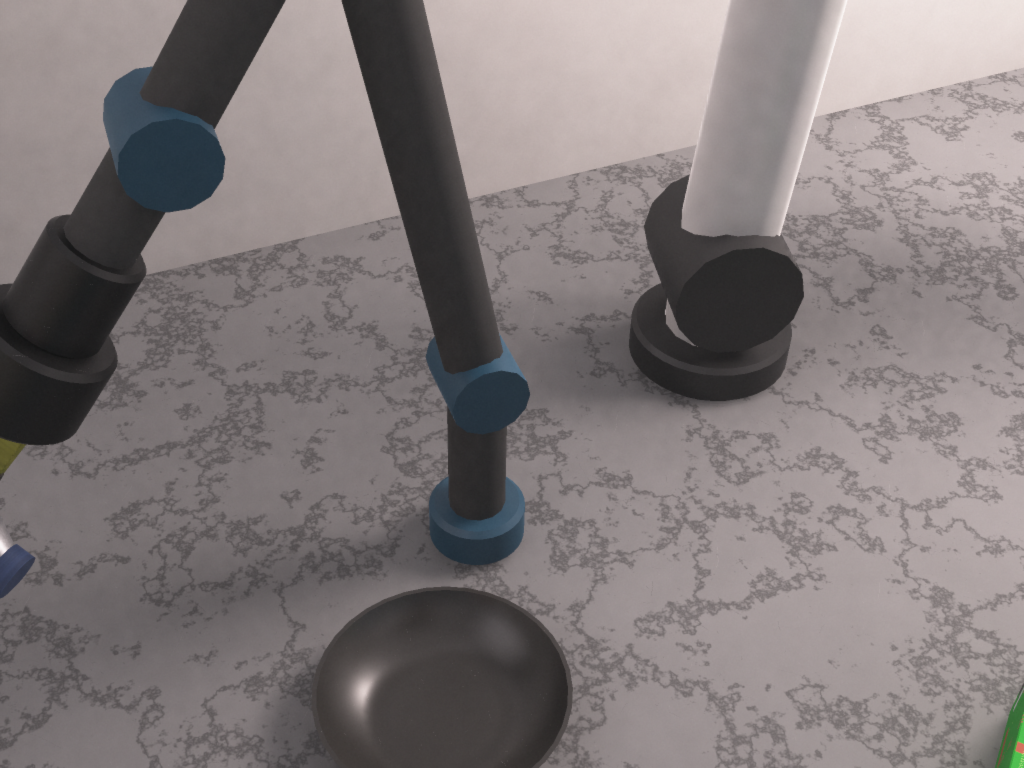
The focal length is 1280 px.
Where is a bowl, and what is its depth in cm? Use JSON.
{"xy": [442, 684], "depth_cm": 82.9}
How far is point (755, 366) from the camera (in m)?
1.030
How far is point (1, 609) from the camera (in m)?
0.873
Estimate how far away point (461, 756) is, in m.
0.790
